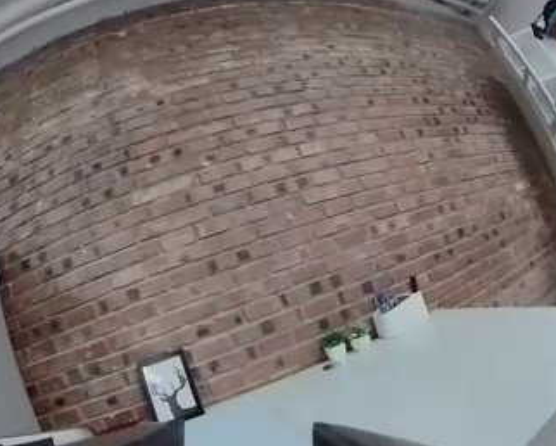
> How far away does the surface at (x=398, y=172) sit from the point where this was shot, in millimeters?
1081
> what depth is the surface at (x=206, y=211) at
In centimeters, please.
84.5
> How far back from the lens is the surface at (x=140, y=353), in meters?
0.649
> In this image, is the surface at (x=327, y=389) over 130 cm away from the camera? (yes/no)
no
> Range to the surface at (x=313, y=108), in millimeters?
1091
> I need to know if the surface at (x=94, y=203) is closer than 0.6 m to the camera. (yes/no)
no
